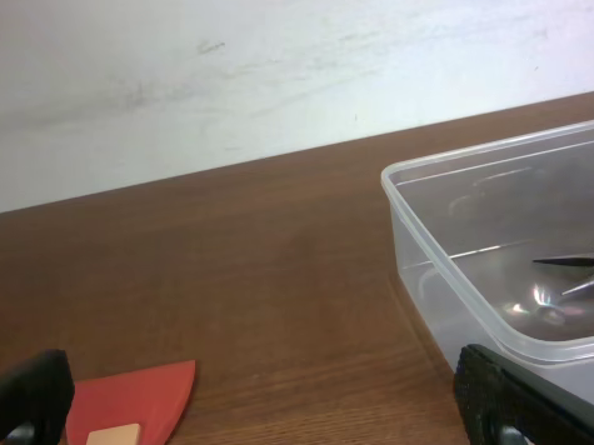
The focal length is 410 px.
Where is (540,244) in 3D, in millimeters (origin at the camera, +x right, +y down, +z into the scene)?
(210, 19, 365)

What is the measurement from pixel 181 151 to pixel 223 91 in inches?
4.23

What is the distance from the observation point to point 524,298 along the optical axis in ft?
1.046

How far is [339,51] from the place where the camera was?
0.555 metres

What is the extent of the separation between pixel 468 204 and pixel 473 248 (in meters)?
0.048

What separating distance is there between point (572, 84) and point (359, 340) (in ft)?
1.834

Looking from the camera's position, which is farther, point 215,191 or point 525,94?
point 525,94

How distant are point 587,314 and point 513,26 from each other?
1.434ft

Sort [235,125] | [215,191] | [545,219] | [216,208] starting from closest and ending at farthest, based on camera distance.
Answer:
[545,219], [216,208], [215,191], [235,125]

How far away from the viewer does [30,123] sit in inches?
21.33

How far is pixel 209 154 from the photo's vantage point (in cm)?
59.9

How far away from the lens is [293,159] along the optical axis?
0.594 m

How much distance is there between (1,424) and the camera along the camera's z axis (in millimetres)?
67

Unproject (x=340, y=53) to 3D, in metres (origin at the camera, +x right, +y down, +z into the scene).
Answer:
(0.058, -0.230, 0.556)

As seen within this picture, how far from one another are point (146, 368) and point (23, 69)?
0.448 meters

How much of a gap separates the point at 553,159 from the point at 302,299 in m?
0.226

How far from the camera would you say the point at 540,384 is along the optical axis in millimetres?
74

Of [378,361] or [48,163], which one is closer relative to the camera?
[378,361]

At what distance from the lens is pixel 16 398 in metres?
0.071

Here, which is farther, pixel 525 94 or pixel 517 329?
pixel 525 94

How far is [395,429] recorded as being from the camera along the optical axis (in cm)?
24.6

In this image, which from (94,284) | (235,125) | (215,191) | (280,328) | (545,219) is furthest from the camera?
(235,125)

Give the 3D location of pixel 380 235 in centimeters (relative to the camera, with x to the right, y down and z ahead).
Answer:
(8.2, 1.3, 40.9)
